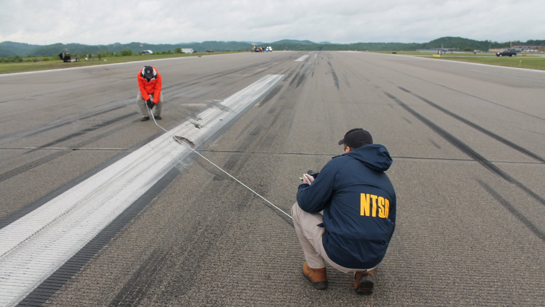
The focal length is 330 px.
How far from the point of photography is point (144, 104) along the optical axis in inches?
324

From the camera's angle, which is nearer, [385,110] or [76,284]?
[76,284]

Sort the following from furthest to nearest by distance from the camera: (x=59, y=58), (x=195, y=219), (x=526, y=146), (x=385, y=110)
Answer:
(x=59, y=58)
(x=385, y=110)
(x=526, y=146)
(x=195, y=219)

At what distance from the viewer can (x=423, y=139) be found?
675 cm

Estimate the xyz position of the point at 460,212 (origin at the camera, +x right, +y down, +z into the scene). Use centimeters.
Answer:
(221, 69, 383)

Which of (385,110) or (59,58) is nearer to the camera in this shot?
(385,110)

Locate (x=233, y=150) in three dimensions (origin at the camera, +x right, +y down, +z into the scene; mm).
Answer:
(-708, -59, 5992)

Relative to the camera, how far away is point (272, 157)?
5.56 metres

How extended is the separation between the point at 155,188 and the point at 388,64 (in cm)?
3219

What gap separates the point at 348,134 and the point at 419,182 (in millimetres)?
2632

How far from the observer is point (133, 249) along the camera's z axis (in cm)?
307

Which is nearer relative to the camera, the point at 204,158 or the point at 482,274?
the point at 482,274

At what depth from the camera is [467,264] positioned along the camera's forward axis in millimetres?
2930

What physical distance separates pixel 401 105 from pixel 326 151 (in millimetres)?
5783

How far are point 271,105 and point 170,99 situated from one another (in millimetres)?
3851

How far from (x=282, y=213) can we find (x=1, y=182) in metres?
4.05

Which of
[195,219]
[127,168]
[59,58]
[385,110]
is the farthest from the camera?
[59,58]

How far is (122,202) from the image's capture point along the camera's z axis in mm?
4016

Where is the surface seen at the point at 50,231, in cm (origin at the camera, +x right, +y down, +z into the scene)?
(-231, 81, 340)

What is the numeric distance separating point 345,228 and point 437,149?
186 inches

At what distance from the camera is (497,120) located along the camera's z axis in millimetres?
8531

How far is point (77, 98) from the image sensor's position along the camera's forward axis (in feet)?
38.7

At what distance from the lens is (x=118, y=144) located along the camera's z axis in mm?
6320
